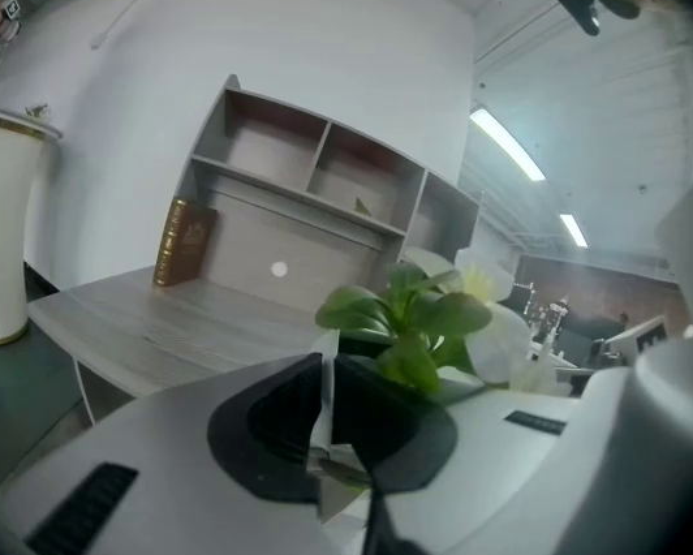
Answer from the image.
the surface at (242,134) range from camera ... 46.4 cm
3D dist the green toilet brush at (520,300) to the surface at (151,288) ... green toilet brush not found
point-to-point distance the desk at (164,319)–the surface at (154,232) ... 39.0 cm
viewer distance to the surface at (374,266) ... 66.2 cm
